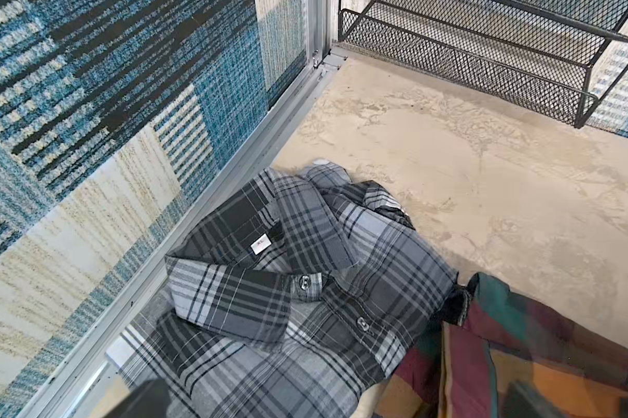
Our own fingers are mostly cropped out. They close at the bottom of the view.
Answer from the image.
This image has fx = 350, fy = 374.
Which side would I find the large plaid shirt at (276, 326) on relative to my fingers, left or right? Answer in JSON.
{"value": "left"}
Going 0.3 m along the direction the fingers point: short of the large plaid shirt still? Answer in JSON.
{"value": false}
